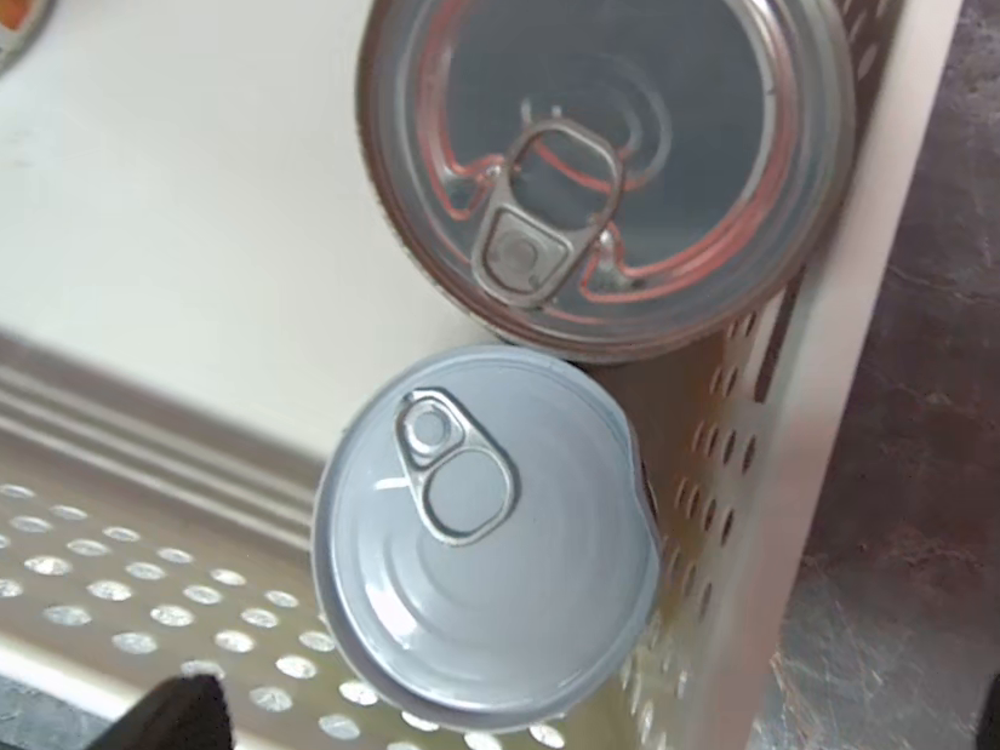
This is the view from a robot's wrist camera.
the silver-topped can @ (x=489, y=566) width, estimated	7.3cm
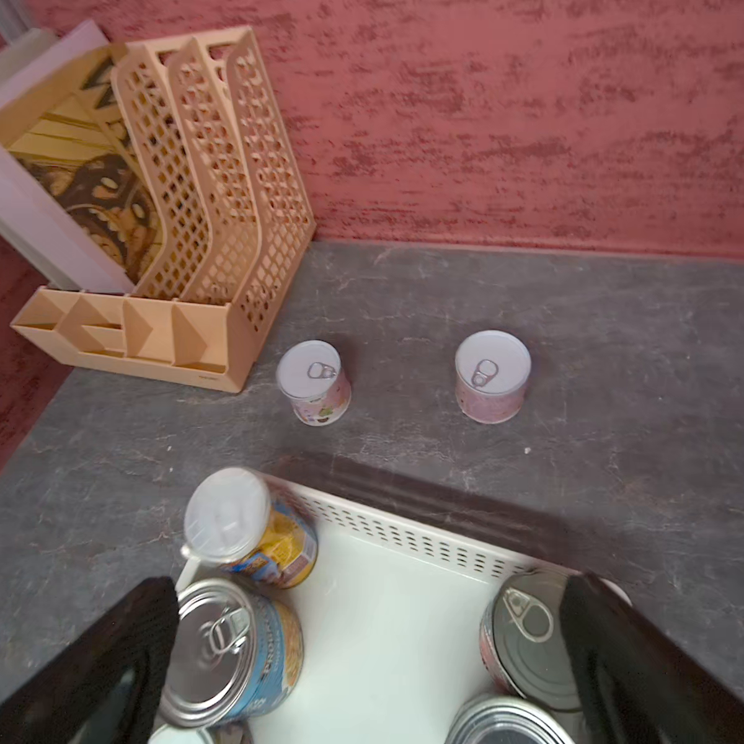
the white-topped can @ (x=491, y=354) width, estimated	7.1cm
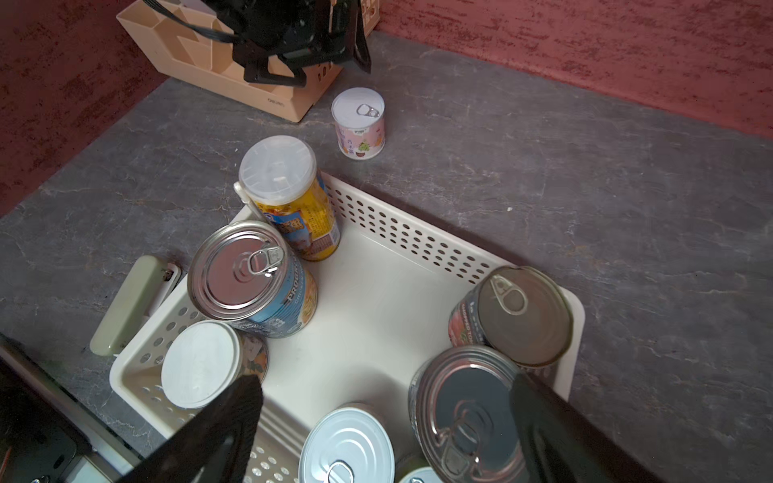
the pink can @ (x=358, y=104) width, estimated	6.8cm
